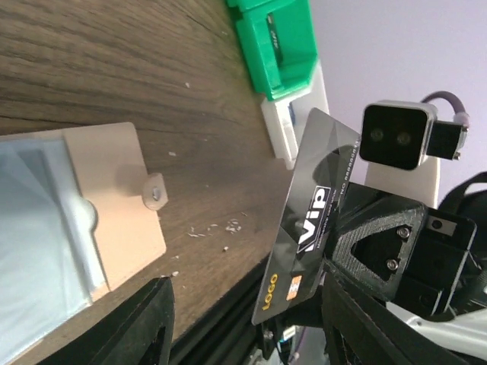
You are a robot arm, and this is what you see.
The fingertips will meet the dark credit card at (x=329, y=147) after a gripper-frame move of 33 mm to the right, 34 mm up and 44 mm forward.
